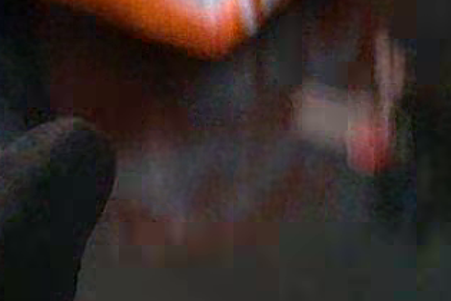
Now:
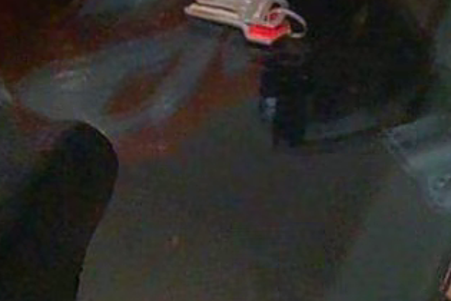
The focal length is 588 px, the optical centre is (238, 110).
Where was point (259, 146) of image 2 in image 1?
[354, 257]
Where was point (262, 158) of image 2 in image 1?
[356, 269]
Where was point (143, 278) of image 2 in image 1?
out of view
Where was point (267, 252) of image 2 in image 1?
out of view
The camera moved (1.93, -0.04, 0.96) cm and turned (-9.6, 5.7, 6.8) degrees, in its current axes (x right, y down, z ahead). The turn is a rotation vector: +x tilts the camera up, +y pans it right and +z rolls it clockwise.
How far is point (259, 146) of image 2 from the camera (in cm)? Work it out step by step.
In image 1: (354, 257)
Lens distortion: small
Corrected for the turn = (354, 257) rotated by (9.6, -5.7, -6.8) degrees = (302, 144)
Shift in x = 302 − 259 = 43 px
Pixels from centre = 302 − 238 = 64 px
Depth = (focal length × move right − pixels from centre × move ahead) ÷ shift = (588 × 1.93 − 64 × 0.96) ÷ 43 = (1134.84 − 61.44) ÷ 43 = 1073.4 ÷ 43 = 25.0 cm
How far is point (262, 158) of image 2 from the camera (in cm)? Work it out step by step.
In image 1: (356, 269)
Lens distortion: small
Corrected for the turn = (356, 269) rotated by (9.6, -5.7, -6.8) degrees = (305, 155)
Shift in x = 305 − 262 = 43 px
Pixels from centre = 305 − 238 = 67 px
Depth = (focal length × move right − pixels from centre × move ahead) ÷ shift = (588 × 1.93 − 67 × 0.96) ÷ 43 = (1134.84 − 64.32) ÷ 43 = 1070.52 ÷ 43 = 24.9 cm
